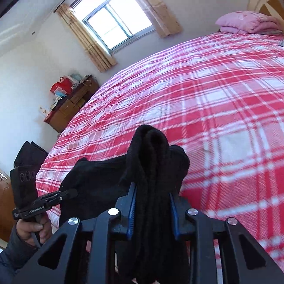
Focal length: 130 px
Operator: Depth to the spot at <45, 141>, please. In m, please. Just the number.
Robot: 1.93
Operator: Going by depth from the camera, is the spot at <128, 158> the nearer one relative to the spot at <75, 70>? (Y/N)
Robot: Y.
Operator: Say which is nearer to the lens: the spot at <138, 59> or the spot at <77, 71>.
Robot: spot at <138, 59>
Operator: Estimate depth: the spot at <227, 78>. In m, please. Just the number.
Robot: 0.27
Operator: What depth does the camera see the spot at <137, 262> at, in m? Just the number.
Robot: 0.07
